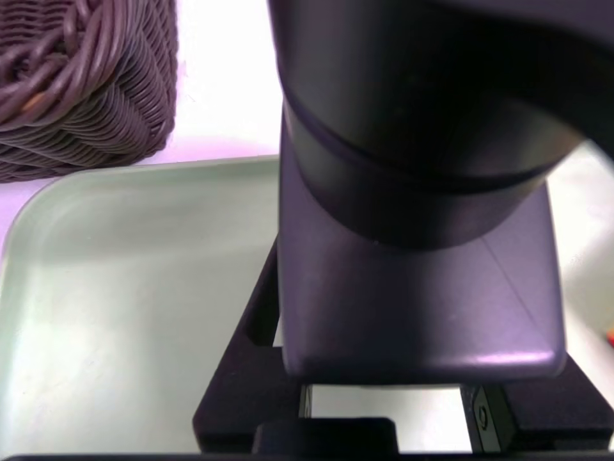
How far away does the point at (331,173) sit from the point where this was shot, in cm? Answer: 6.3 centimetres.
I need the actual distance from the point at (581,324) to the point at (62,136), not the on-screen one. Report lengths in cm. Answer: 22.1 centimetres.
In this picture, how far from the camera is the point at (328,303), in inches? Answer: 2.9 inches.
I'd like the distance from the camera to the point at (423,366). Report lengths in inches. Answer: 2.7 inches.
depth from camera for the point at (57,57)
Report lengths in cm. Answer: 11.4 centimetres.
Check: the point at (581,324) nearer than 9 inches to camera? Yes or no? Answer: Yes.
